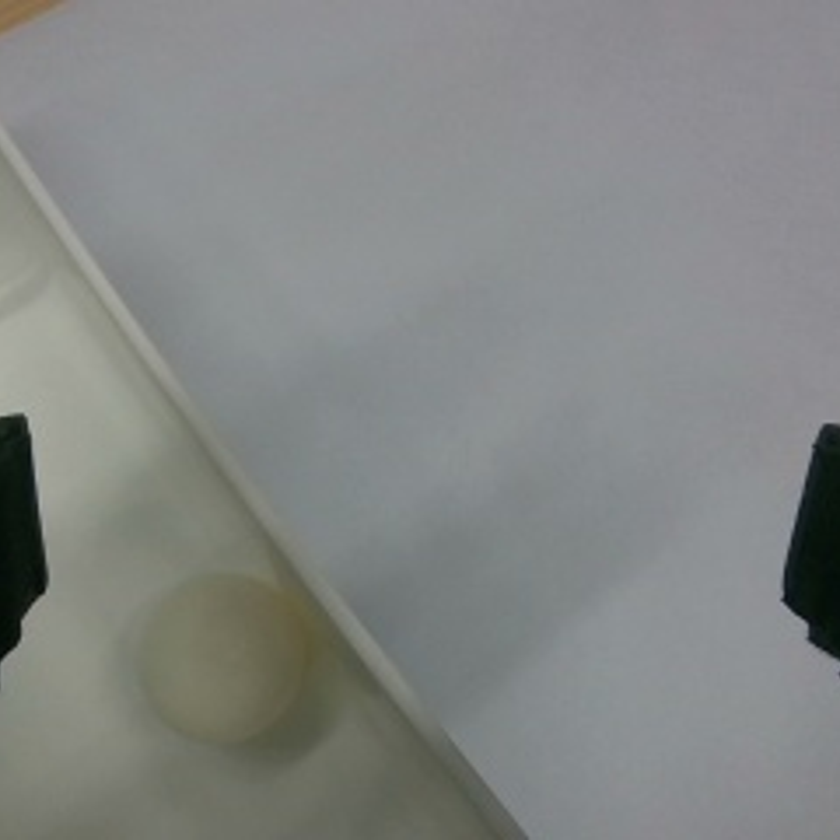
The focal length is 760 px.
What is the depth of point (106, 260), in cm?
26.0
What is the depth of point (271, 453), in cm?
23.0
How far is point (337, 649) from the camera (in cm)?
20.2
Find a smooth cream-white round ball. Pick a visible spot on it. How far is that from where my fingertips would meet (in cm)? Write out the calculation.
Where the fingertips would meet: pixel (407, 470), depth ≈ 11.4 cm
Smooth cream-white round ball: pixel (225, 631), depth ≈ 20.7 cm
Forward = object depth - fingertip depth = 20.7 - 11.4 = 9.3 cm
Right of the fingertips ≈ -4.2 cm
Down from the fingertips ≈ 5.0 cm
Straight-line distance = √(forward² + right² + down²) = √(9.3² + (-4.2)² + 5.0²) = 11.4 cm
